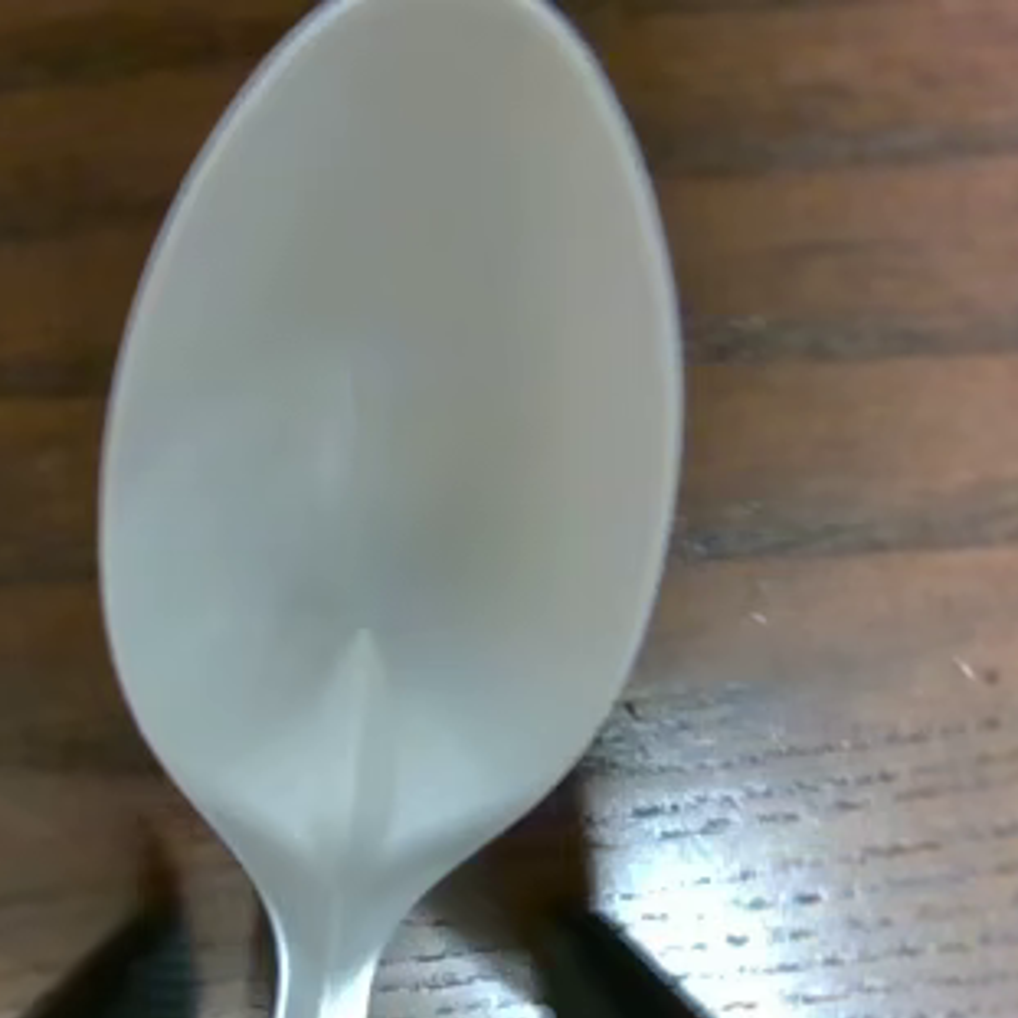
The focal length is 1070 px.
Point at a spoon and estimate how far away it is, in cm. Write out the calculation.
Position in the image: (394, 420)
Edges: (103, 589), (656, 589)
Size in pixels = 656 − 103 = 553 px
Real size ≈ 4.3 cm
Depth = focal length × real size / size in pixels = 1070 × 4.3 / 553 = 8.3 cm
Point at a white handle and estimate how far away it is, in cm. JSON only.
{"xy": [322, 1003], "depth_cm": 9.6}
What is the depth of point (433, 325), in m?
0.075
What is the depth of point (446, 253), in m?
0.073
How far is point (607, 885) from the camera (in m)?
0.094
